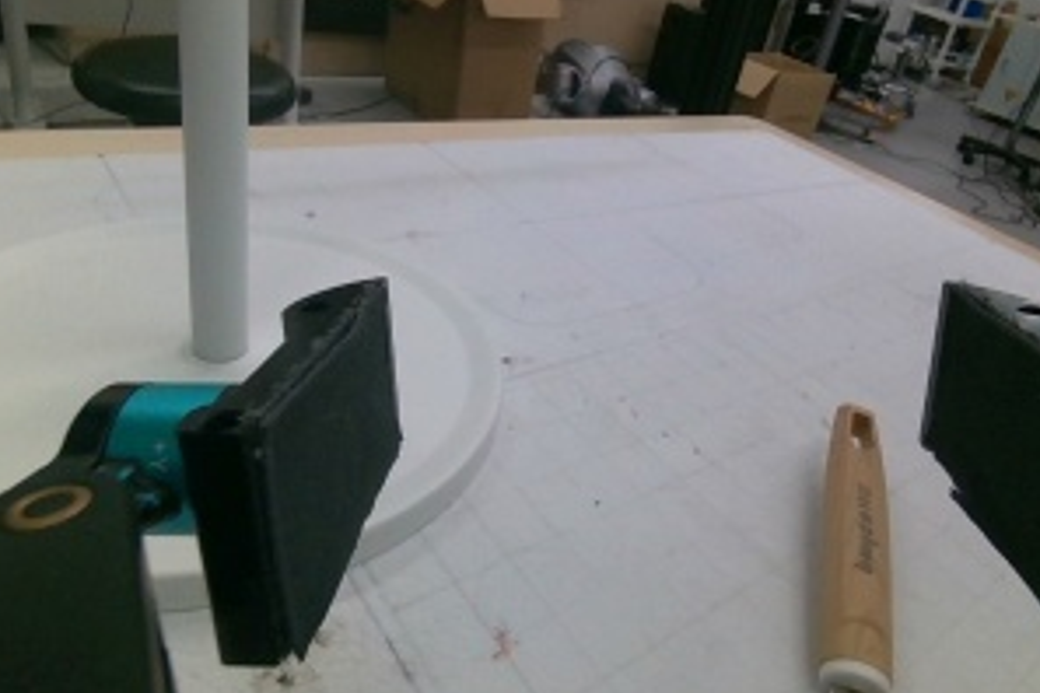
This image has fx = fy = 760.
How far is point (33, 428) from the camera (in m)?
0.23
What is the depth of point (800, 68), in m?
2.82
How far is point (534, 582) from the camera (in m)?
0.23
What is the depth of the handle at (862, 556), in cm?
23.6
